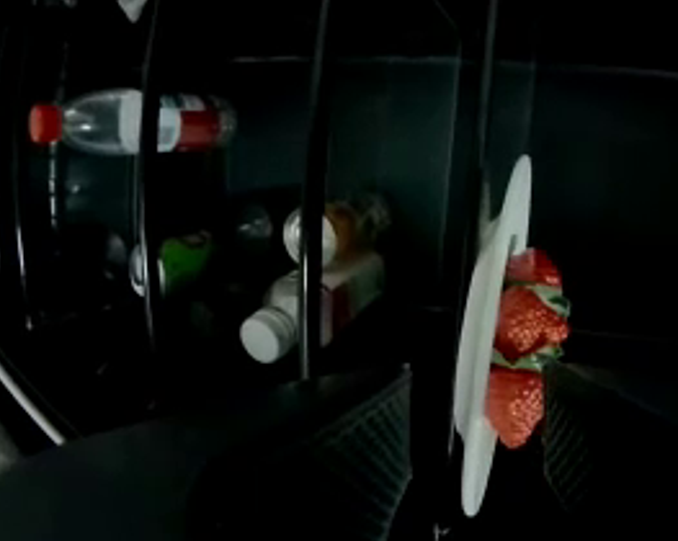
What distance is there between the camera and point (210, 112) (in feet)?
1.459

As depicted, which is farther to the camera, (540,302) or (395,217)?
(395,217)

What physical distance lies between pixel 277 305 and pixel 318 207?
0.659 ft

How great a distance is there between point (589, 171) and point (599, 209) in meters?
0.038

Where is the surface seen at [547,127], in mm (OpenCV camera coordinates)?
(184, -127, 297)

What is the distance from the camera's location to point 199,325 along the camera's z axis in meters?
0.407

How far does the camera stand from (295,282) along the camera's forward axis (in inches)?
14.83

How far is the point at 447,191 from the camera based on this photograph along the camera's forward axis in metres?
0.362

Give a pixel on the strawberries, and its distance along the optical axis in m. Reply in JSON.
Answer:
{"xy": [529, 323], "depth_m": 0.149}

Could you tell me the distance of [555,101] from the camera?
0.288 metres

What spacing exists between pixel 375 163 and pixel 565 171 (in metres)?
0.195

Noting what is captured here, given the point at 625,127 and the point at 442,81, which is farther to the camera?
the point at 442,81

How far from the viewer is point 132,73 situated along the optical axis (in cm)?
41.0

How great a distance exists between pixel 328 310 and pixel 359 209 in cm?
10.0

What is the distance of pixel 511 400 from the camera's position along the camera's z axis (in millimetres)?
146

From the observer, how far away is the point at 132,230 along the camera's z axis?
1.537ft

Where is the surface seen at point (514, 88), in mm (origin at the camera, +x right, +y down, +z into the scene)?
(152, -164, 299)
